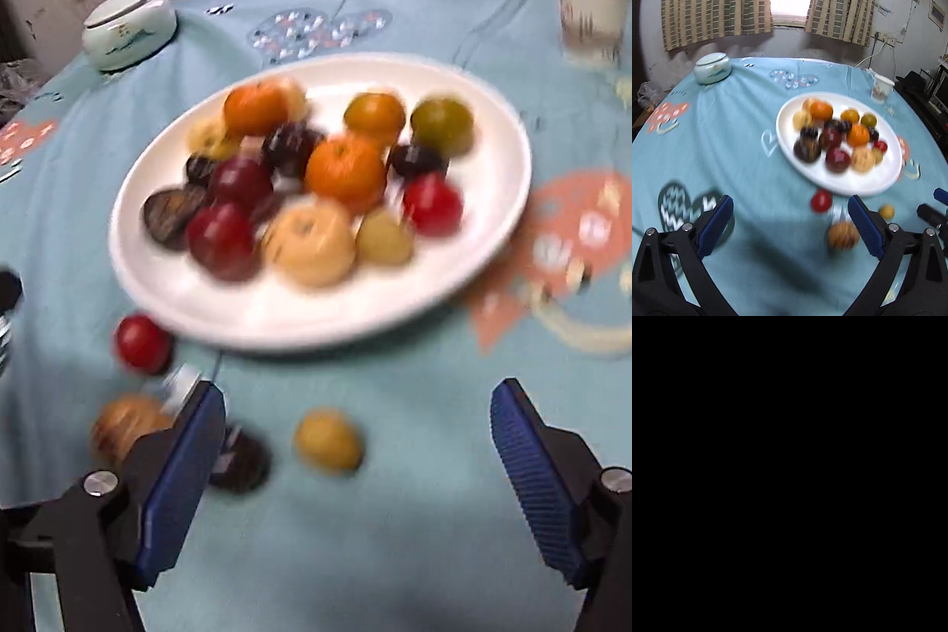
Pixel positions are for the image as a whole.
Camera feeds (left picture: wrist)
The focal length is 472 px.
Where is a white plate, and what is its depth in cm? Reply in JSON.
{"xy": [291, 336], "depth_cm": 19.3}
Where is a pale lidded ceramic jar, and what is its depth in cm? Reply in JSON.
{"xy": [130, 31], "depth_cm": 50.0}
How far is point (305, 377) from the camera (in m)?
0.215
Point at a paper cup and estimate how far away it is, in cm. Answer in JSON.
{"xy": [594, 12], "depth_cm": 31.1}
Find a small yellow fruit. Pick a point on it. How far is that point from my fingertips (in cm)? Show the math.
Where the fingertips would meet: pixel (365, 396), depth ≈ 12.9 cm
Small yellow fruit: pixel (330, 441), depth ≈ 17.5 cm
Ahead = object depth − fingertip depth = 17.5 − 12.9 = 4.6 cm
Right of the fingertips ≈ -1.3 cm
Down from the fingertips ≈ 3.2 cm
Total distance = √(ahead² + right² + down²) = √(4.6² + (-1.3)² + 3.2²) = 5.8 cm
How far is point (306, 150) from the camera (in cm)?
26.2
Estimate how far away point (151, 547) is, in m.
0.061
